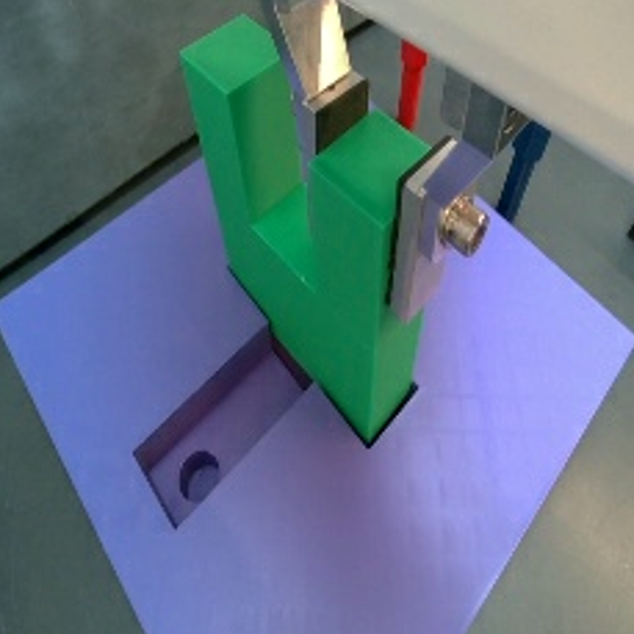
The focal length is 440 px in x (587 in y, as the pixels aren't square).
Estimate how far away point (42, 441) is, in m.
0.241
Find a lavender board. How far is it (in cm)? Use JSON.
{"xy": [322, 560], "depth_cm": 16.9}
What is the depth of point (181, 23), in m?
0.324
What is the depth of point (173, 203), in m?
0.244
